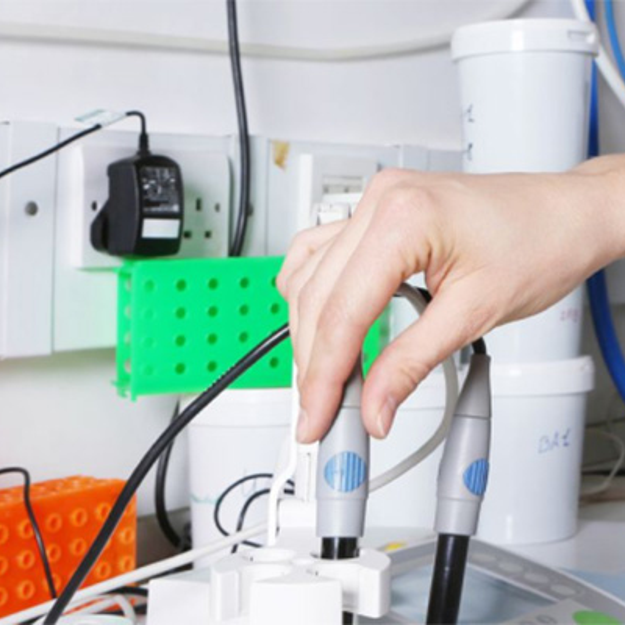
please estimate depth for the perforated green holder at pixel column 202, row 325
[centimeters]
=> 131.8 cm
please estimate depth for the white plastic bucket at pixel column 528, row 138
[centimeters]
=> 141.7 cm
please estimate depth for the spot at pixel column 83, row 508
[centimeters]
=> 124.8 cm
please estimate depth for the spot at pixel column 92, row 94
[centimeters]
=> 132.6 cm
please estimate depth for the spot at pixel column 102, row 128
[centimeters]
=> 130.9 cm
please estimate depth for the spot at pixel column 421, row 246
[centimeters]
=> 97.1 cm
